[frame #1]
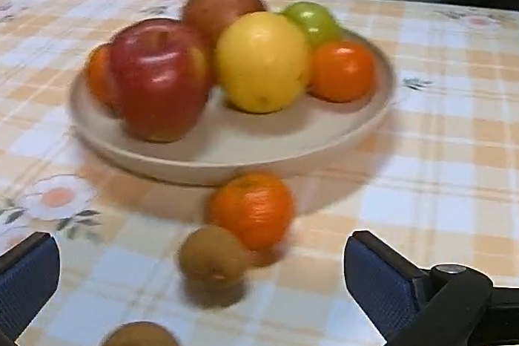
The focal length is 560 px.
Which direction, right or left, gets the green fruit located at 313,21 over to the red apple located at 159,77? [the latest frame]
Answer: left
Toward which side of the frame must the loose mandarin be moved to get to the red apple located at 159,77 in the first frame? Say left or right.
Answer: left
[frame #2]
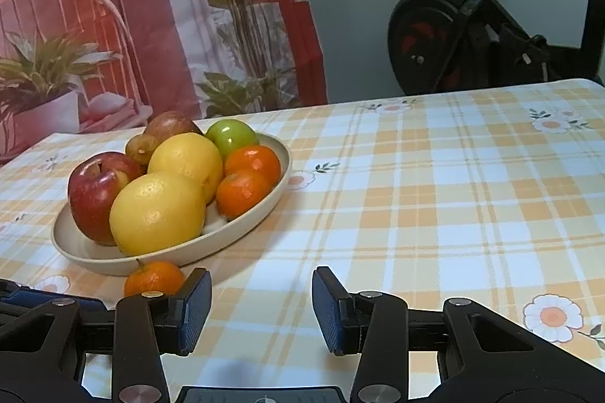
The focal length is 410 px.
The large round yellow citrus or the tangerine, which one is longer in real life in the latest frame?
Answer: the large round yellow citrus
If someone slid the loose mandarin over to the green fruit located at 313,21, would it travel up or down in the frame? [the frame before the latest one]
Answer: up
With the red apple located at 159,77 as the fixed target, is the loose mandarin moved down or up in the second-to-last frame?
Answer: up
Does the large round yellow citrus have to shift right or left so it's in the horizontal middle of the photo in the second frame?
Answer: right
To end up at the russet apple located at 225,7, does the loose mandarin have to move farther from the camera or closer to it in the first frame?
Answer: farther
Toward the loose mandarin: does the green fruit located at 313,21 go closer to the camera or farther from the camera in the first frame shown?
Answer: closer
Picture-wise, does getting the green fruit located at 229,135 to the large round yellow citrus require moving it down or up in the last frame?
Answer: down
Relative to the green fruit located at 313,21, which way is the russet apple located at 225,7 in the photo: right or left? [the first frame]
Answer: left
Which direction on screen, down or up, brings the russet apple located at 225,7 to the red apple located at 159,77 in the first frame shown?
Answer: down
